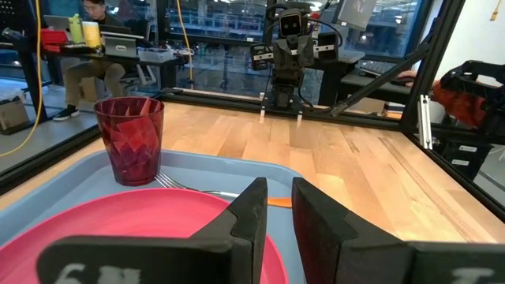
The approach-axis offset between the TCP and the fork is 0.22 m.
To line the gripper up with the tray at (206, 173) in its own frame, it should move 0.09 m to the left and 0.13 m down.
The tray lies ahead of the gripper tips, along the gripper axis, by 0.28 m.
